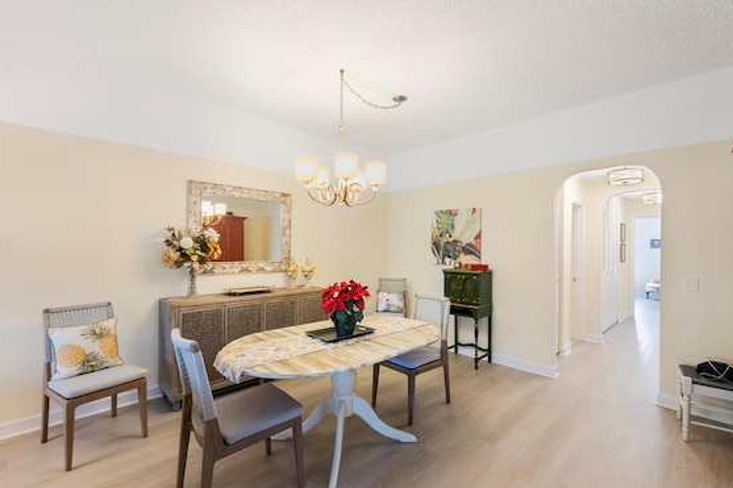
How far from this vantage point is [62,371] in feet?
7.88

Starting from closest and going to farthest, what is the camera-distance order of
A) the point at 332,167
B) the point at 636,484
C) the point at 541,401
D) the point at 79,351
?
1. the point at 636,484
2. the point at 79,351
3. the point at 541,401
4. the point at 332,167

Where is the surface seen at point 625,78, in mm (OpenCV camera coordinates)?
(2164, -1376, 2801)

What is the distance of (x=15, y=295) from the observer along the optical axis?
2.63m

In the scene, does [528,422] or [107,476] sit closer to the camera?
[107,476]

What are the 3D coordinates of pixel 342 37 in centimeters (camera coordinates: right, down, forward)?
(-15, -139, 238)

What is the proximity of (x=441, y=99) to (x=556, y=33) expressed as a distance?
1173mm

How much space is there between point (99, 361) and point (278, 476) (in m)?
1.59

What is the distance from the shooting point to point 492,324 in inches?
160

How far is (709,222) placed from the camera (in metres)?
2.65

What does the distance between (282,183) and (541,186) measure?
292 cm

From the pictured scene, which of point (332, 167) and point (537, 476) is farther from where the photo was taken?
point (332, 167)

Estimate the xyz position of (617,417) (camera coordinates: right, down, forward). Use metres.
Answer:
(2.06, 1.42, 2.65)

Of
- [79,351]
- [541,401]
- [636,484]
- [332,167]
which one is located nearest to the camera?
[636,484]

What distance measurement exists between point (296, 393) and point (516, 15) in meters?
3.42

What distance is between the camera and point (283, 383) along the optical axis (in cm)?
352

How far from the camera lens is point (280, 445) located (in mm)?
2391

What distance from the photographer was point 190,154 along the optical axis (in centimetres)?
344

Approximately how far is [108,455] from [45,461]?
14.5 inches

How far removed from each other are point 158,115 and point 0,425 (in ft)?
8.80

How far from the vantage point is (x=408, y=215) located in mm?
5073

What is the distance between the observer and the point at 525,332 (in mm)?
3774

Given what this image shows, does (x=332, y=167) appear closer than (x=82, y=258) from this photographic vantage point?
No
